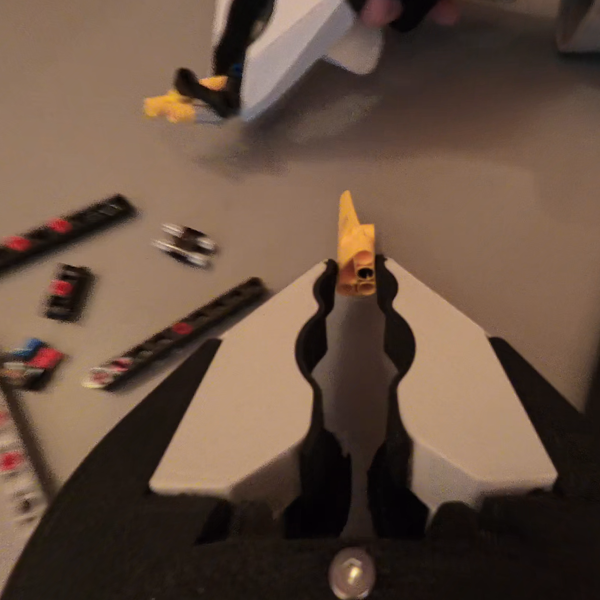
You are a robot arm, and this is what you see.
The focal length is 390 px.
Please identify which of the surface at x=335, y=96 and the surface at x=488, y=410 is nearest the camera.
1. the surface at x=488, y=410
2. the surface at x=335, y=96
1
Estimate how far the surface at x=442, y=425 lies from the surface at x=470, y=26 in the physical scene.
1. 27.8 centimetres
2. 60.9 centimetres
3. 12.7 centimetres
1
Can you tell how far the surface at x=46, y=310 is from the camera?
1. 26.8 centimetres
2. 16.9 centimetres
3. 10.6 centimetres
4. 6.7 centimetres
2
What's the z-distance of the surface at x=442, y=425 from the camera?
1. 14.4 centimetres
2. 1.7 centimetres
3. 3.4 centimetres
4. 7.0 centimetres
4
Distance of the surface at x=590, y=271 from the lens?
1. 33.1 centimetres
2. 17.2 centimetres
2
Now find how far the surface at x=488, y=410 is from the surface at x=46, y=310.
1. 10.4 centimetres
2. 16.4 centimetres
2
Distance of the surface at x=502, y=467 from the lens?
1. 9.5 centimetres
2. 22.3 centimetres
3. 6.2 centimetres
4. 14.5 centimetres
3
Please verify whether the lens is less than 10 centimetres from the surface at x=470, y=26.
1. No
2. Yes
1
